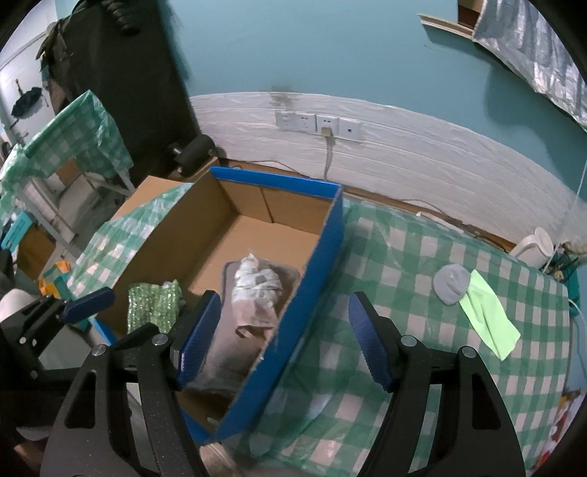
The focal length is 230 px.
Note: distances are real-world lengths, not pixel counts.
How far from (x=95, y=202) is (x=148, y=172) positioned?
847mm

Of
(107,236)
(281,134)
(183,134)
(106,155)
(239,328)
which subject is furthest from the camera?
(183,134)

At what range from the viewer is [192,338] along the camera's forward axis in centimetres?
7.8

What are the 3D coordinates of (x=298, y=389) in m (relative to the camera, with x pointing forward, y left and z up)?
(0.228, -0.018, -0.181)

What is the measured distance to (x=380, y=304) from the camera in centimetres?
28.7

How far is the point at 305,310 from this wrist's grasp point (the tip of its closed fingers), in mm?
119

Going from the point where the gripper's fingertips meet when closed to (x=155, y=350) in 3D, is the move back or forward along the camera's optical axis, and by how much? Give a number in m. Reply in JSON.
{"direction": "back", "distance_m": 0.062}

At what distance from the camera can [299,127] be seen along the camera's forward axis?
802mm

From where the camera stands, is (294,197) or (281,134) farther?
(281,134)

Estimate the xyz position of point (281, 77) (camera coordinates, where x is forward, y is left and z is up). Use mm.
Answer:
(659, 10, 566)

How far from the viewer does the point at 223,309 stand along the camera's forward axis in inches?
11.19

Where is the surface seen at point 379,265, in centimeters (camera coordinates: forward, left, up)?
(31.7, -14.3, -4.1)

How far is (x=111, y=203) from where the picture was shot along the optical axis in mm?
1160

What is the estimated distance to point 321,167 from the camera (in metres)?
0.913

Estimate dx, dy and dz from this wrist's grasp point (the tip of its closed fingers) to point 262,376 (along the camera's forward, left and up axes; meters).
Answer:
(0.045, 0.020, -0.087)

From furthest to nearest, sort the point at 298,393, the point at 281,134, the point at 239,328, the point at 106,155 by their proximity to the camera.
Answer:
the point at 281,134 > the point at 106,155 > the point at 298,393 > the point at 239,328

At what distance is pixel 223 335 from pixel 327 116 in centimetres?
74.7

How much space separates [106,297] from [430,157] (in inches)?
33.90

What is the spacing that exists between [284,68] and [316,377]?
843 millimetres

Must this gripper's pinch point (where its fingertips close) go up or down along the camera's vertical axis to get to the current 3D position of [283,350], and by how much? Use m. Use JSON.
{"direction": "down", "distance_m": 0.077}

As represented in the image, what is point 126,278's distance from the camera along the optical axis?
25.6 centimetres

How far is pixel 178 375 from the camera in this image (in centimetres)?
6.1

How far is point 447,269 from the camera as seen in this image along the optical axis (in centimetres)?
26.3

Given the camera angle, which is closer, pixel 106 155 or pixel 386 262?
pixel 386 262

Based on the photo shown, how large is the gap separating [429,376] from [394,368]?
0.046ft

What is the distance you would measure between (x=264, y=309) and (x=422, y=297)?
9.27 inches

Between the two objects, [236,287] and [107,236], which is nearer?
[236,287]
